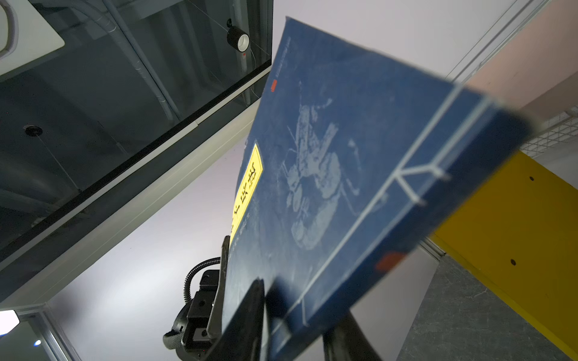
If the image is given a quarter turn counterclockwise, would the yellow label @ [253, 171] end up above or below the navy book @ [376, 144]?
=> Below.
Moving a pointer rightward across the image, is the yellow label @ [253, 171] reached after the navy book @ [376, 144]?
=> No.
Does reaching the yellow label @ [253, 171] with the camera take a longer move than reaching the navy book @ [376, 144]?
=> Yes.
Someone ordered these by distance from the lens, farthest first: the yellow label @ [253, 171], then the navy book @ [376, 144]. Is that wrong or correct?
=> Correct.
